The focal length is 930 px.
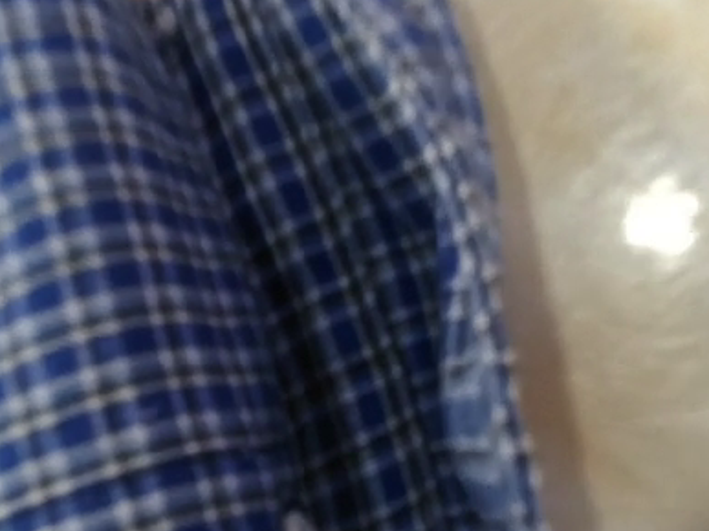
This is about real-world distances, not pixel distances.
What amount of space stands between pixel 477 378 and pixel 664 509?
0.04m

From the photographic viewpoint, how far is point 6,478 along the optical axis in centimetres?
9.4

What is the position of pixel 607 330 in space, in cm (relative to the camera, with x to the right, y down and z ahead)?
(3.5, 0.9, 12.6)

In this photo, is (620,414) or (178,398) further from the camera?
(620,414)

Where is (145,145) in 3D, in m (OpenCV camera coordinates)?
(-0.024, -0.014, 0.108)

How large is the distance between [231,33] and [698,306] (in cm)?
7.4

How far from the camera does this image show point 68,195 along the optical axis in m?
0.10

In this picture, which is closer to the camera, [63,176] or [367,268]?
[63,176]

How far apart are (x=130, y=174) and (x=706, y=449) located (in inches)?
3.20

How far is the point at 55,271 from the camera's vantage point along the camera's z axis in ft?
0.32

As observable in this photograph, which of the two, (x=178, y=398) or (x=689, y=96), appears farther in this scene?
(x=689, y=96)

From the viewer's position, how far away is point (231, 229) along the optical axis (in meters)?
0.12

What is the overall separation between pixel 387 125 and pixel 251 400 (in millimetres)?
42

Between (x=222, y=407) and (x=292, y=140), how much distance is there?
4.3 centimetres

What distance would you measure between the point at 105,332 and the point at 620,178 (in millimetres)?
73

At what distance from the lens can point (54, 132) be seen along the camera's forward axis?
100 mm

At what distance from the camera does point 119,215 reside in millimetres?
100

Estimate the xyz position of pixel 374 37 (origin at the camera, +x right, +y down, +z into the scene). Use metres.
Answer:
(0.002, -0.026, 0.106)

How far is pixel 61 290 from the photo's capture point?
0.10m

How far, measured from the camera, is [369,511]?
0.13 metres

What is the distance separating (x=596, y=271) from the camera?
0.419 feet
